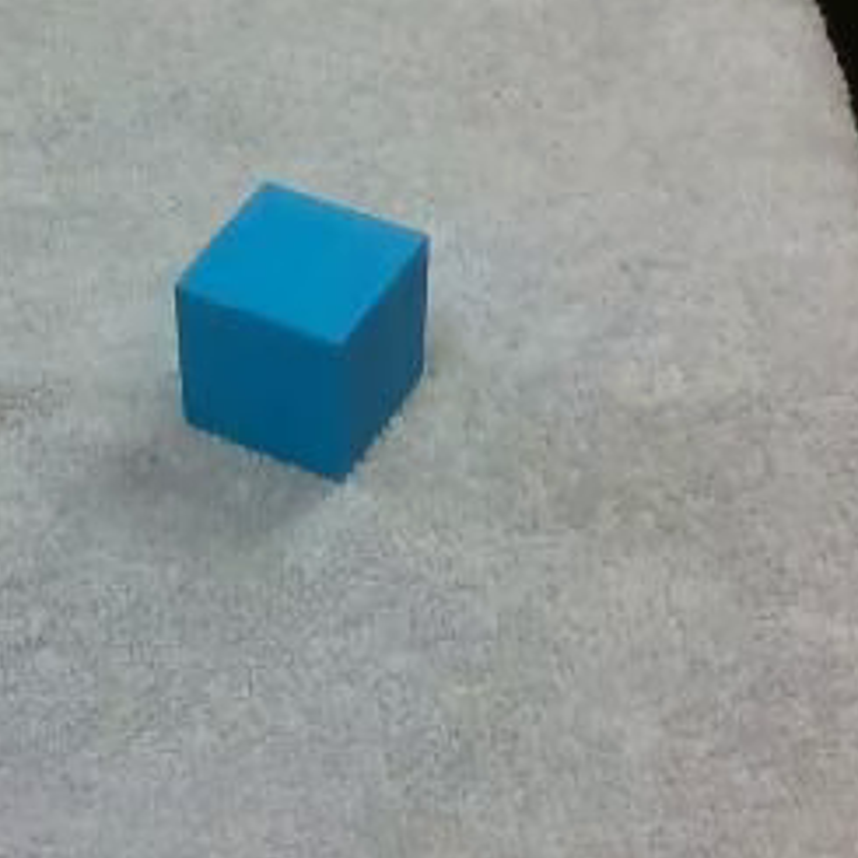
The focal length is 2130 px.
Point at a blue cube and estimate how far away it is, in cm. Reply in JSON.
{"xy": [302, 327], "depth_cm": 41.9}
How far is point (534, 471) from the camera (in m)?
0.44
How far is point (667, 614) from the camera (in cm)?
41.0
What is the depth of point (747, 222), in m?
0.49
